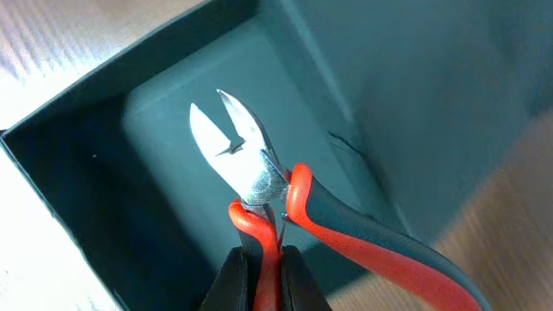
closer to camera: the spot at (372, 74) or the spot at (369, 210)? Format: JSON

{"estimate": "spot at (372, 74)"}

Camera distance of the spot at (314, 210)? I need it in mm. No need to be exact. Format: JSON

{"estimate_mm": 84}

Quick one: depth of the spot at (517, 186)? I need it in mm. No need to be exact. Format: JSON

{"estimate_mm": 303}

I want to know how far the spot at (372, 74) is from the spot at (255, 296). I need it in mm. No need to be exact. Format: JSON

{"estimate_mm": 168}

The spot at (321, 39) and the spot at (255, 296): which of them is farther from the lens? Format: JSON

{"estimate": "spot at (321, 39)"}

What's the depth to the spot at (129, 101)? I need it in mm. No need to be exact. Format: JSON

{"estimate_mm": 255}

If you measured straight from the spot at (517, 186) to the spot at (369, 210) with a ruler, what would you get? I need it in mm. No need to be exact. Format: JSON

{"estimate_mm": 151}

